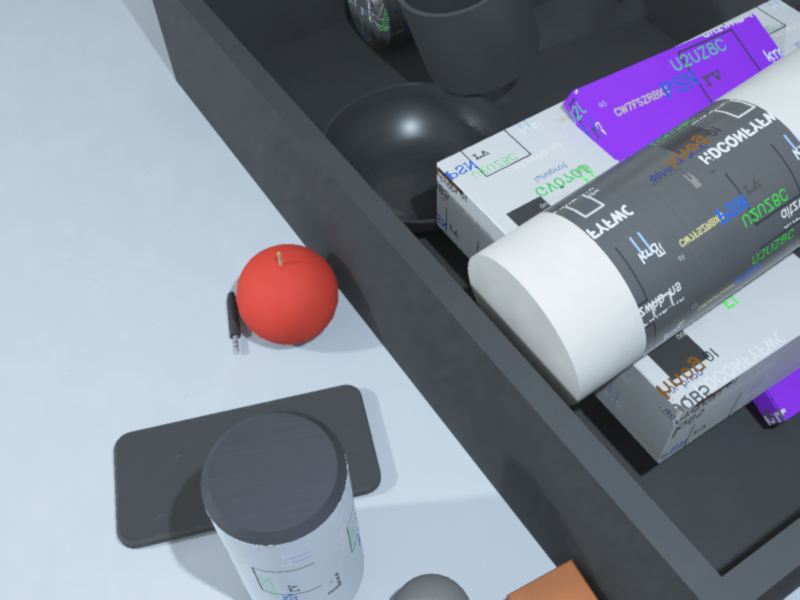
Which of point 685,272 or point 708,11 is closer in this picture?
point 685,272

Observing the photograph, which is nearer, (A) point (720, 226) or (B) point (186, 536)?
(A) point (720, 226)

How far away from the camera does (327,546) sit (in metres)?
0.389

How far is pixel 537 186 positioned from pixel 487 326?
0.124 metres

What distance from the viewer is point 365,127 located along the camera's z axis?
26.04 inches

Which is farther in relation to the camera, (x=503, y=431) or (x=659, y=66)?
(x=659, y=66)

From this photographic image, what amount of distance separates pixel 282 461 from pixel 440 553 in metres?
0.142

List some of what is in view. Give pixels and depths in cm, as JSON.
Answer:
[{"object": "plug", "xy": [233, 320], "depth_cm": 57.6}]

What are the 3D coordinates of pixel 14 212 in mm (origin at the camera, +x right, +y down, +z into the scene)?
(-296, -67, 655)

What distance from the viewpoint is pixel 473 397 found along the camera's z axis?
46.3cm

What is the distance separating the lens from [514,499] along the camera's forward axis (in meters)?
0.482

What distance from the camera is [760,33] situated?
0.581 m

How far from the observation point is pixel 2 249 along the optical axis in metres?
0.632

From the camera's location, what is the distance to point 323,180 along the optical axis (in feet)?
1.688

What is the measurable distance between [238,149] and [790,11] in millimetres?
417

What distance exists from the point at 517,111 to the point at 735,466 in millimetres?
337

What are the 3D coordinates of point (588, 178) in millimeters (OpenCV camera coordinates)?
(114, -73, 515)

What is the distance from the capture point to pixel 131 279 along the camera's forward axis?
0.610 metres
